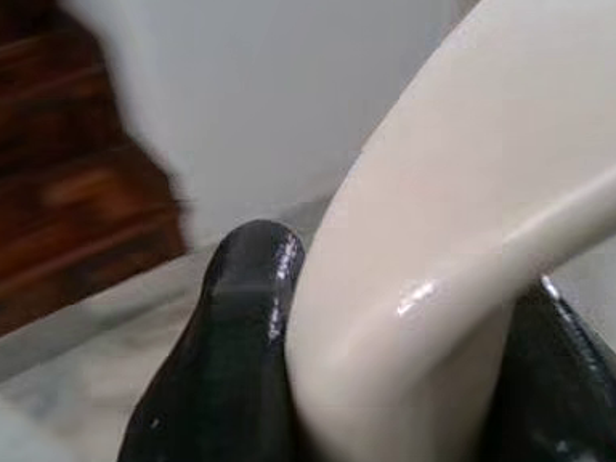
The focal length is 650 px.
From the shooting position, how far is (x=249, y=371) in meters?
0.056

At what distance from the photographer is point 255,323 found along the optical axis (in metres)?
0.064

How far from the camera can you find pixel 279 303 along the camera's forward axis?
0.221 feet

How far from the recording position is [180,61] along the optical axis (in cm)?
94.4

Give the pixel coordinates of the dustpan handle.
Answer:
(538, 167)

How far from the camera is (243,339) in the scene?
60mm

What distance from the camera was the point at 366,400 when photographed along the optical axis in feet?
0.184

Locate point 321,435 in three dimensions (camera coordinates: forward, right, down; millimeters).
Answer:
(59, 1, 19)

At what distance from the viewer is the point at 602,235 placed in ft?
0.223

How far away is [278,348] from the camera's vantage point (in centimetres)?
6.2
